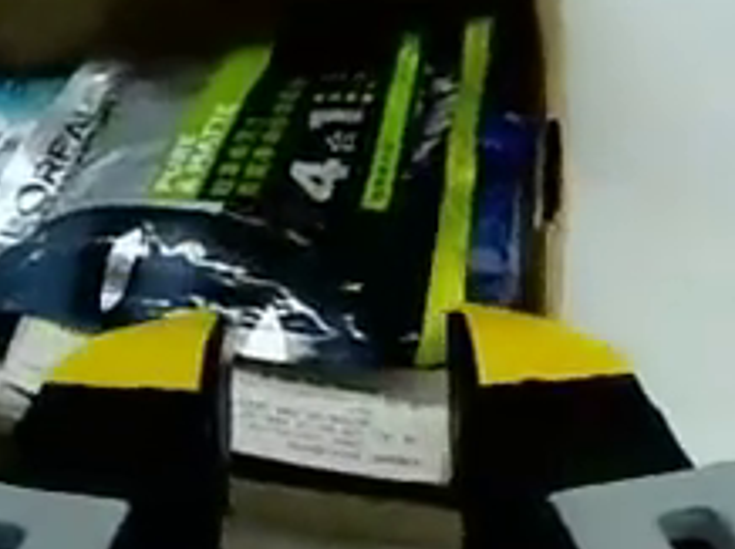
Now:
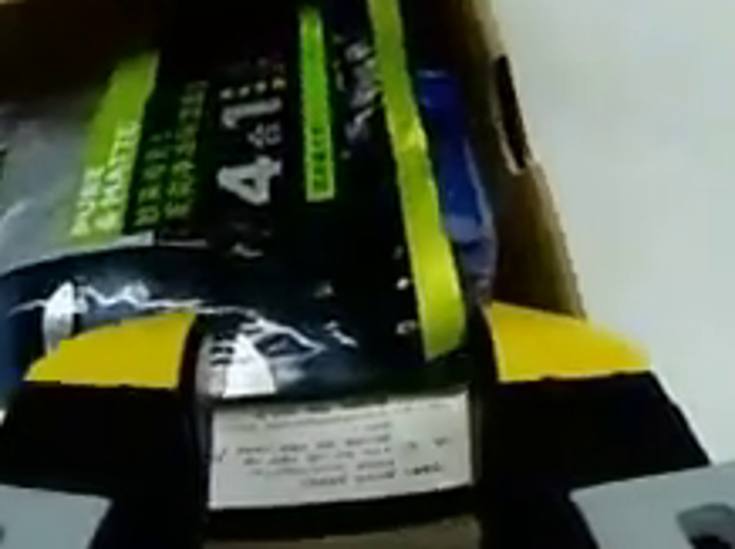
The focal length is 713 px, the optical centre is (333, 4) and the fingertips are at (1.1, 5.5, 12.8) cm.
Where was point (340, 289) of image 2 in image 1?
[365, 289]
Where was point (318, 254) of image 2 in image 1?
[356, 255]
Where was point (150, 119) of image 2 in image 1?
[248, 104]
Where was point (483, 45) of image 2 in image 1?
[544, 106]
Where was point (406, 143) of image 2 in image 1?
[458, 177]
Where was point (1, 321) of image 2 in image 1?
[73, 249]
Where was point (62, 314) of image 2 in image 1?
[127, 254]
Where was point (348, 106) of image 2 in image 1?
[421, 132]
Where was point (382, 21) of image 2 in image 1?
[471, 62]
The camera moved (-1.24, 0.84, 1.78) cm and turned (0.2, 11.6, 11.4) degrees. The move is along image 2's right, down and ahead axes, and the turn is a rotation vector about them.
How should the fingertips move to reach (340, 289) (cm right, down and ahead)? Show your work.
Same point in image 1: (365, 289)
Lens distortion: too large to triangulate
Depth ≈ 13.5 cm
Right of the camera ≈ 0.1 cm
Down from the camera ≈ 5.7 cm
Offset = (right, down, depth) - fingertips = (0.1, 5.7, 13.5) - (1.1, 5.5, 12.8) = (-1.0, 0.2, 0.7) cm
Between the fingers? maybe
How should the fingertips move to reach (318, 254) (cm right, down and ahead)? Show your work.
Same point in image 1: (356, 255)
Lens distortion: too large to triangulate
Depth ≈ 14.2 cm
Right of the camera ≈ -0.3 cm
Down from the camera ≈ 5.2 cm
Offset = (right, down, depth) - fingertips = (-0.3, 5.2, 14.2) - (1.1, 5.5, 12.8) = (-1.4, -0.3, 1.4) cm
Between the fingers? maybe
